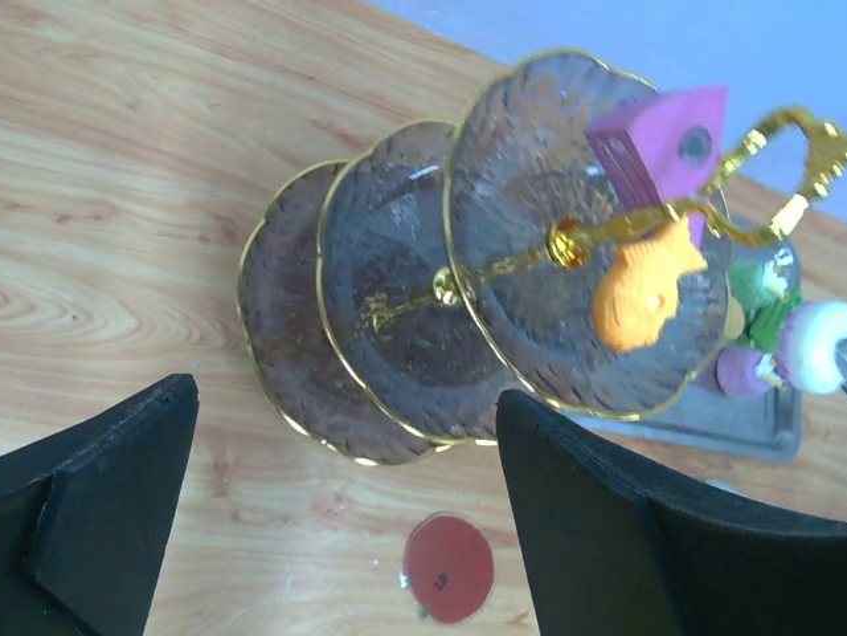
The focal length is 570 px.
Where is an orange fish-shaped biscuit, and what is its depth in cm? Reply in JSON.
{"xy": [635, 304], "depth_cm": 24.4}
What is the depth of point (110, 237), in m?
0.40
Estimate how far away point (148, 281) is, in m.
0.41
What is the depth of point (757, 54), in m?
0.49
